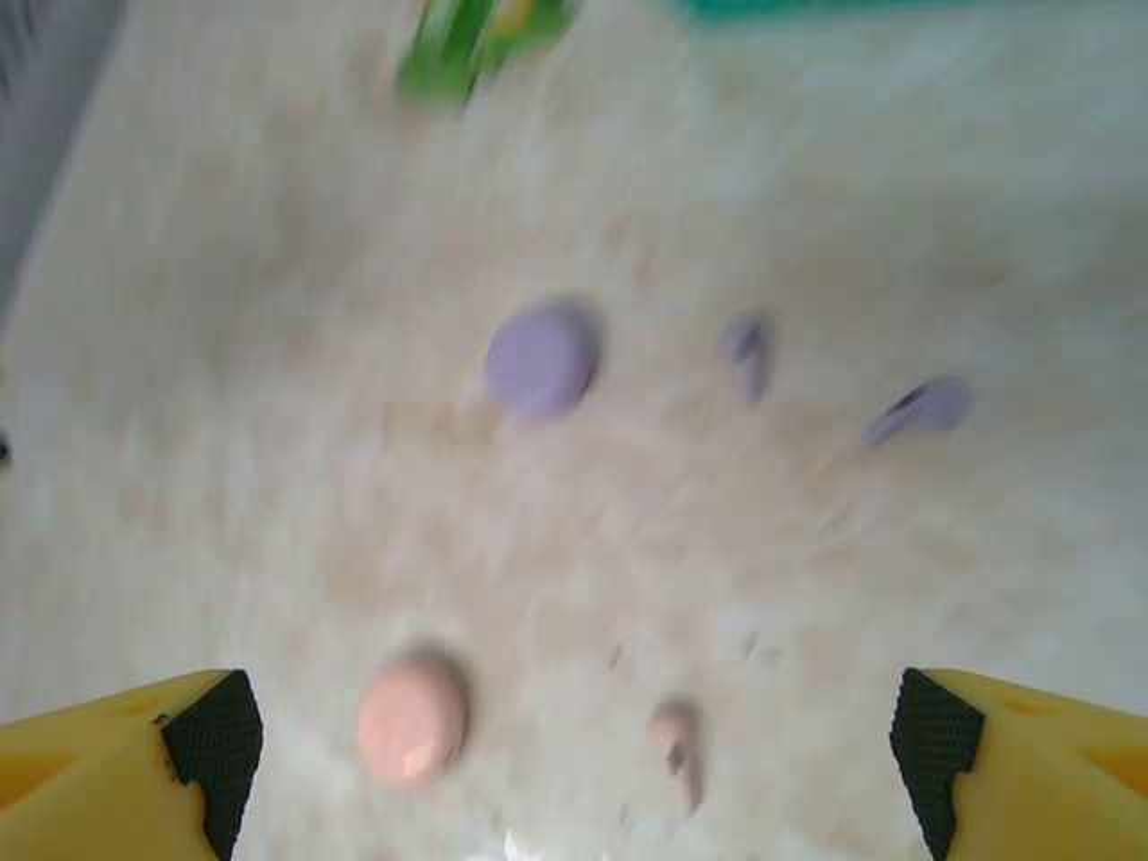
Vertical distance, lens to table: 26.0 cm.
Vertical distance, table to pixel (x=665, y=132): 0.0 cm.
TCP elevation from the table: 17.1 cm.
